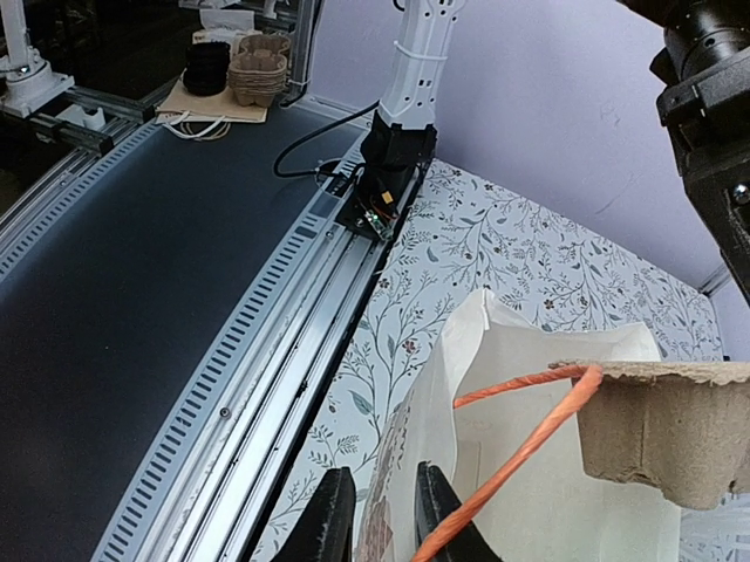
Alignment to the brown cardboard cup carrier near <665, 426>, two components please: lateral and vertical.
Right 8.6 cm; up 0.7 cm
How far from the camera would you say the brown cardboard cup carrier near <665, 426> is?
9.3 cm
